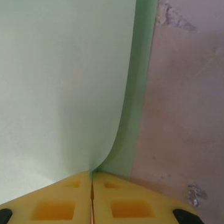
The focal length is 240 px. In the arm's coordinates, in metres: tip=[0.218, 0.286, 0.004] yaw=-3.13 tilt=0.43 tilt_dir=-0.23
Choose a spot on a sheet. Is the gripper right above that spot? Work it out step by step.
Sheet: at (31, 64)
Spot straight below the gripper: (94, 183)
Error right in the image ≈ -0.022 m
Error up in the image ≈ 0.045 m
Image right, in the arm's axes = (cos(yaw), sin(yaw)) = (cos(-3.13), sin(-3.13)) = (-1.000, -0.012)
Image up, in the arm's axes = (-sin(yaw), cos(yaw)) = (0.012, -1.000)
Move = error right × image right + error up × image up = -0.022 × (-1.000, -0.012) + 0.045 × (0.012, -1.000) = (0.023, -0.045) m
Goal = tip + move = (0.218, 0.286) + (0.023, -0.045) = (0.241, 0.241) m
Length of the move = √(0.023² + (-0.045)²) = 0.051 m
Lined up (within 0.02 m)? 0.051 ≥ 0.02, so no
